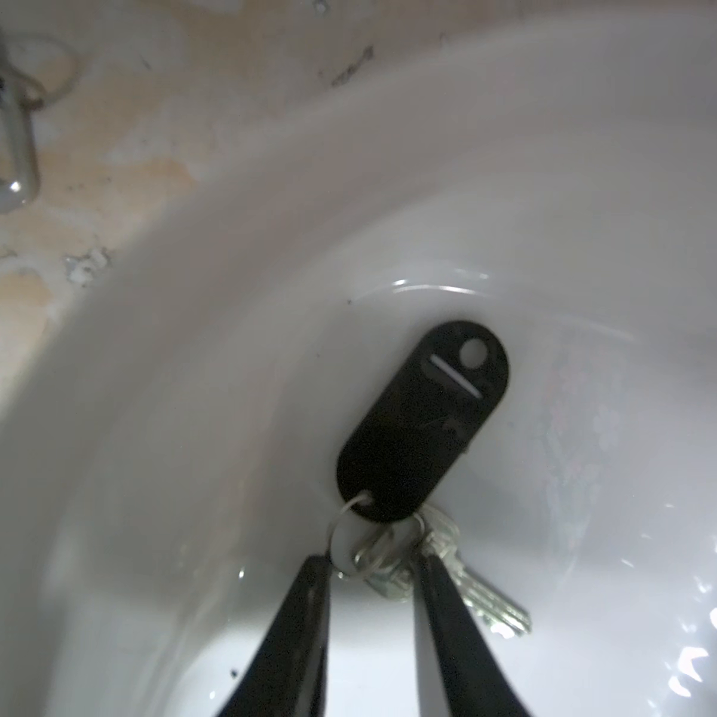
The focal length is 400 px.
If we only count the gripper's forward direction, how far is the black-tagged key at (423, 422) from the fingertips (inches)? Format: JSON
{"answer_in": 0.5}
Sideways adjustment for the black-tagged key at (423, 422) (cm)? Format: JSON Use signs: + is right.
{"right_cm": 1.5}
